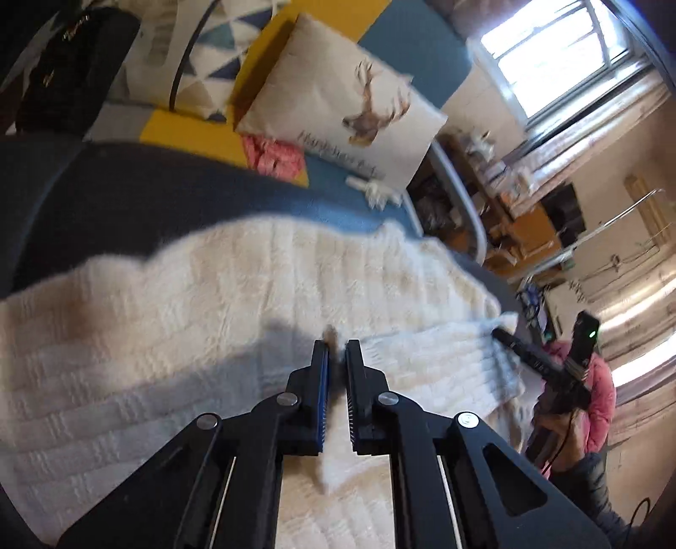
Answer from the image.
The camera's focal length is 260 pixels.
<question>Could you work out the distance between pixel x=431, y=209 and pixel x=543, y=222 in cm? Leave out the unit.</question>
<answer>127</answer>
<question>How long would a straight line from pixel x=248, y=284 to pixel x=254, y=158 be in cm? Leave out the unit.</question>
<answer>42</answer>
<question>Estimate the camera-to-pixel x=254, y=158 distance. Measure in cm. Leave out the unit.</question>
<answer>46</answer>
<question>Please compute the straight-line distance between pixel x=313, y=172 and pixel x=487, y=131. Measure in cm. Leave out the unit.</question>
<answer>109</answer>
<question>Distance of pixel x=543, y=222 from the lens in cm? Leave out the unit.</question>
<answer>155</answer>
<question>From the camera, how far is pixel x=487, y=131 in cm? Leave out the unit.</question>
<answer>100</answer>
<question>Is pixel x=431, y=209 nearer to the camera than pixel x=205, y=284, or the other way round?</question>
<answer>pixel x=205, y=284</answer>
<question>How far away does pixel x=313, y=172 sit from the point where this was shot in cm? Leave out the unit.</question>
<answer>56</answer>
